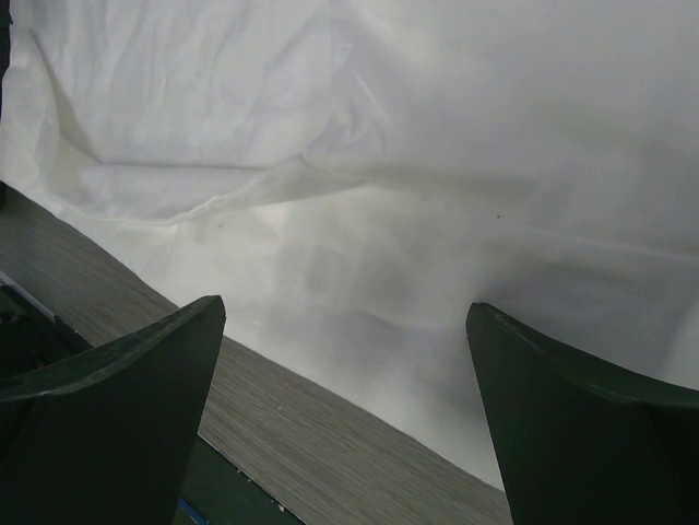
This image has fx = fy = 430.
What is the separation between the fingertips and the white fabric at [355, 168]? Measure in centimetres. About 6.0 centimetres
